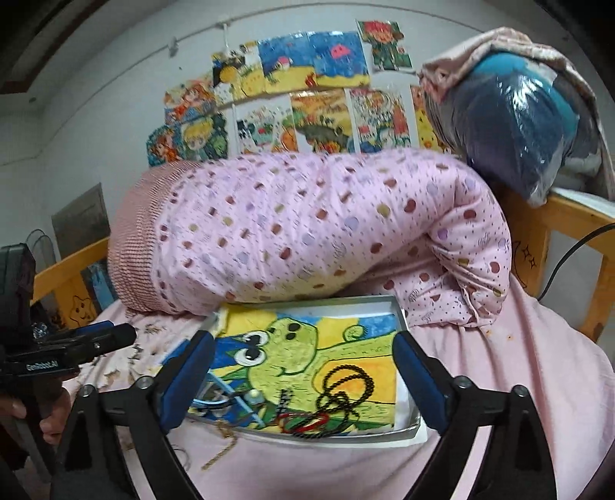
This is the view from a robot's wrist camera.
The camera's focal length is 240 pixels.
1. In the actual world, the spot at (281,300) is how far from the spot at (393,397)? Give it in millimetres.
approx 259 millimetres
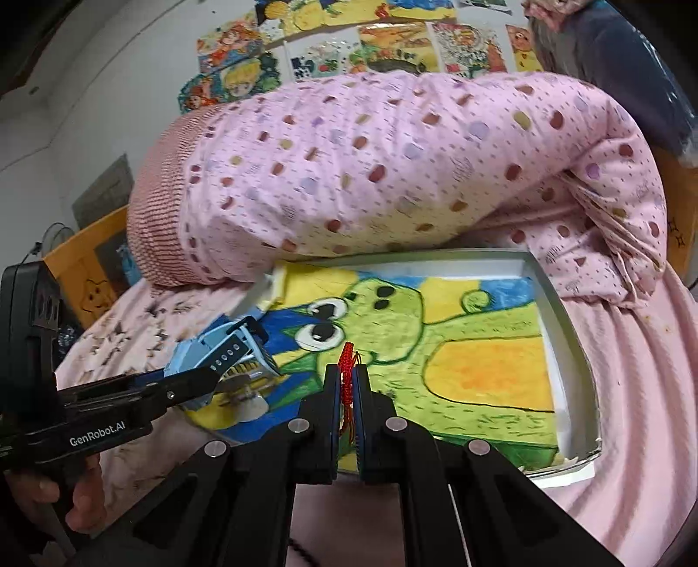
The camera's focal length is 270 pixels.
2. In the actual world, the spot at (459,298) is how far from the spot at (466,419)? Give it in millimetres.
approx 145 millimetres
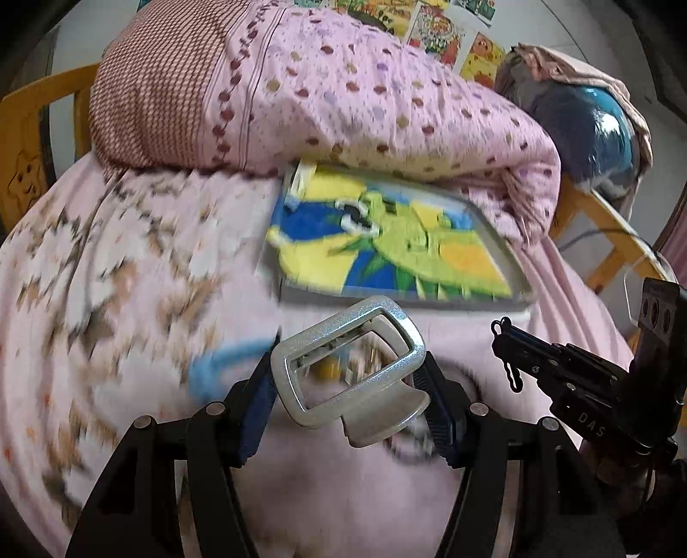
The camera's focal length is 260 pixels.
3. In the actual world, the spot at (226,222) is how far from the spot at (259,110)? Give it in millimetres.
approx 145 millimetres
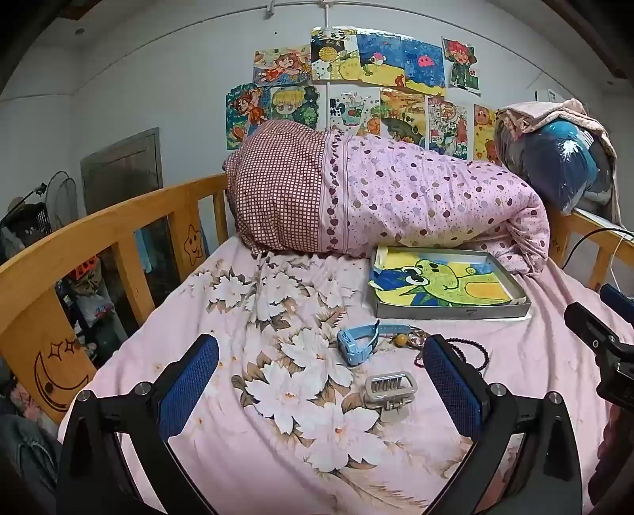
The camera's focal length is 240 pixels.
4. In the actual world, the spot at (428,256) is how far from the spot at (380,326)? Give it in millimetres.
approx 333 millimetres
